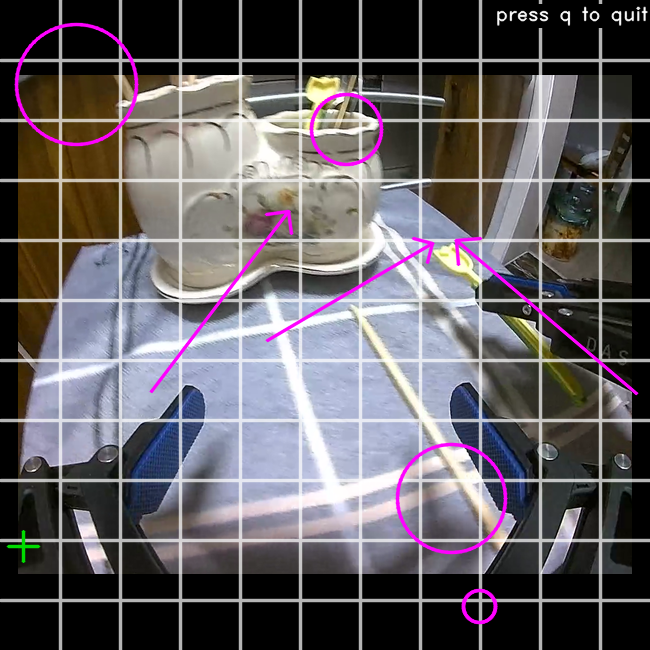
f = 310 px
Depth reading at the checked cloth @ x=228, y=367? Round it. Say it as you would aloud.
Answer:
Eighteen centimetres.
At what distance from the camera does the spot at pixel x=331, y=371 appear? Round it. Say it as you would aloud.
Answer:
Eighteen centimetres.
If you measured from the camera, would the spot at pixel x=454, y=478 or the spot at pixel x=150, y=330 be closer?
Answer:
The spot at pixel x=454, y=478.
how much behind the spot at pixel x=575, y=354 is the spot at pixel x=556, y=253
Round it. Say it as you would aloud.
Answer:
One hundred seven centimetres.
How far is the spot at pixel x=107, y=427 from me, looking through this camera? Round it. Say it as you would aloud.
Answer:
Fifteen centimetres.
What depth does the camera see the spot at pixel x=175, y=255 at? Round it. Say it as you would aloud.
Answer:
Eighteen centimetres.
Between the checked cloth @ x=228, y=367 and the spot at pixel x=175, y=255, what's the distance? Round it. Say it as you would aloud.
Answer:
Eight centimetres.
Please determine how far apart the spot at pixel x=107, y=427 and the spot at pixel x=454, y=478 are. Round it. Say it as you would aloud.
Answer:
Twenty centimetres.
